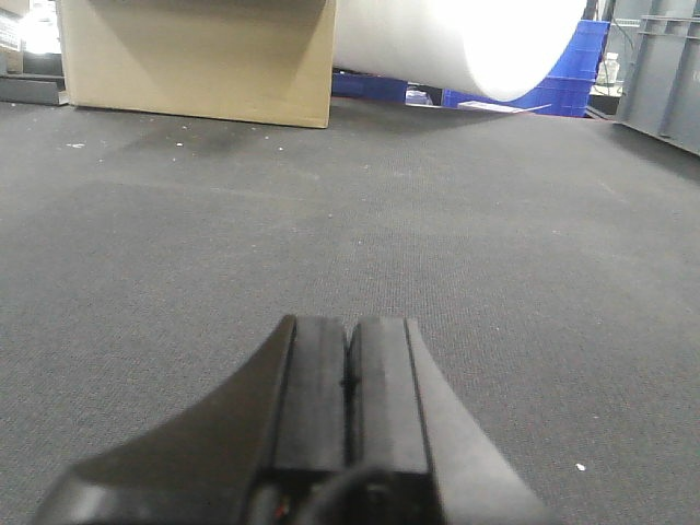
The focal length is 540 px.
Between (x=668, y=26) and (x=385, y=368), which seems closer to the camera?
(x=385, y=368)

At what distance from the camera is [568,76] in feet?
4.232

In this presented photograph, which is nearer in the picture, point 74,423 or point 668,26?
point 74,423

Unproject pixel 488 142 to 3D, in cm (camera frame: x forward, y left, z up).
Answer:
(95.9, -26.8, 17.0)

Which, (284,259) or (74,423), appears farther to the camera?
(284,259)

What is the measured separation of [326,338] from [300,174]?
615mm

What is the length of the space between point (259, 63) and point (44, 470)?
79.6 cm

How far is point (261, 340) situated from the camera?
35.4 cm

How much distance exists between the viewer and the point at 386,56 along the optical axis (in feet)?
3.628

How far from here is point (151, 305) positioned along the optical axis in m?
0.385

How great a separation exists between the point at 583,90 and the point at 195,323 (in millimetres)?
1224

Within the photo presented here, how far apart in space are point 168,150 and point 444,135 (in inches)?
19.40

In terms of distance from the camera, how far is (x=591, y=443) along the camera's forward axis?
0.968 ft

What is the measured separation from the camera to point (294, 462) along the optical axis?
7.3 centimetres

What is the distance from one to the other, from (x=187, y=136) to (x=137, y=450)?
82.5 cm

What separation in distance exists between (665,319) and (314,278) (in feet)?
0.914

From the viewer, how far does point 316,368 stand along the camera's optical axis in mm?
95

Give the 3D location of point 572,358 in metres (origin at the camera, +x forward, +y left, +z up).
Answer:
(0.368, -0.159, -0.081)

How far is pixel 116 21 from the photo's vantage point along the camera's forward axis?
35.90 inches

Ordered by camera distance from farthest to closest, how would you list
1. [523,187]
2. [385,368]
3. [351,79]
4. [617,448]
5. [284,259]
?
[351,79], [523,187], [284,259], [617,448], [385,368]

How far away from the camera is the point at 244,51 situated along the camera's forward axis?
3.042 feet

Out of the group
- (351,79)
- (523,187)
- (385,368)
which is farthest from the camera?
(351,79)

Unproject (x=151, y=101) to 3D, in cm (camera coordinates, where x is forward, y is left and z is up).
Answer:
(95.7, 32.6, 24.2)
